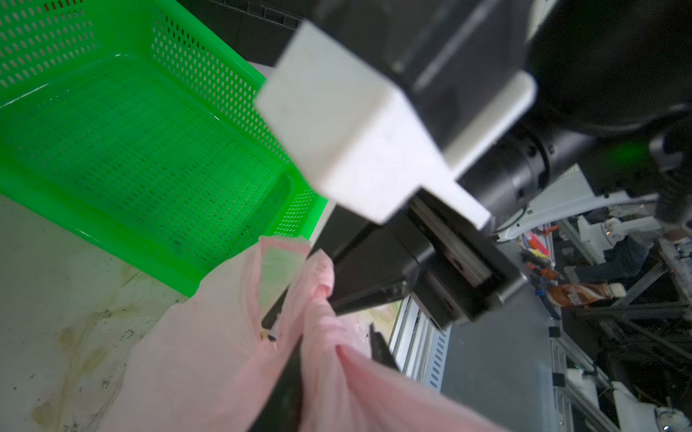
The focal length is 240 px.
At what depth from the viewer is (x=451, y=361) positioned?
1.567 feet

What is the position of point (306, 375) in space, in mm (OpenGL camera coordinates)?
(-10, -46, -73)

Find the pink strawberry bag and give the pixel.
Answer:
(210, 367)

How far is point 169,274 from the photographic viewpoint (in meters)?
0.21

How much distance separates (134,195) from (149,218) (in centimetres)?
3.1

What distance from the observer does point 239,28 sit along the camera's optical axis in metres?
0.39

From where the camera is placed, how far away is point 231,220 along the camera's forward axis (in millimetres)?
347

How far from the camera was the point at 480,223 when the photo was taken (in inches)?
3.78

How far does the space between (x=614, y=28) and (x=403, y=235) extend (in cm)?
9.3

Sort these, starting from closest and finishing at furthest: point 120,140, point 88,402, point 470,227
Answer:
point 470,227, point 88,402, point 120,140

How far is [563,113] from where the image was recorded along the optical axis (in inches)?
4.10

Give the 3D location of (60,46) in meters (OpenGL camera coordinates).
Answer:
(-0.326, 0.178, -0.281)

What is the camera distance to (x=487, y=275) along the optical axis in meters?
0.09

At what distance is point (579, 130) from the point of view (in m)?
0.10

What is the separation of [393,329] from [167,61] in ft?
1.76

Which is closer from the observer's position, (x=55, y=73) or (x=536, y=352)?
(x=55, y=73)

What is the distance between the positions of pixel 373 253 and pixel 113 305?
305mm

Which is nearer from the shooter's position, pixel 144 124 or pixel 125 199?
pixel 125 199
